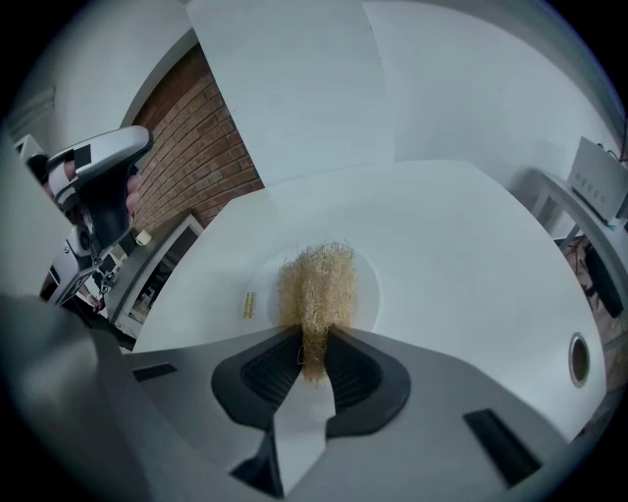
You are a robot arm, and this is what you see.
[request] Which of the spot at (406,336) or the spot at (233,255) is the shorter distance from the camera?
[reply] spot at (406,336)
[request] I need to know if the spot at (308,237) is closer than 0.17 metres to the camera. Write 1 for yes and 0 for no.
[reply] 0
[request] how far away is the spot at (230,281) from the spot at (406,336)
(Unit: m) Digits only.
[reply] 0.233
[request] Let me know the depth of the spot at (380,137). (Unit: m) Digits only.
[reply] 0.296
[request] Which one is more distant from the lens: the spot at (230,281) or the spot at (335,164)?
[reply] spot at (335,164)
[request] From this vantage point, how far off is the spot at (202,219)? (Unit: m) Digits only.
[reply] 0.825
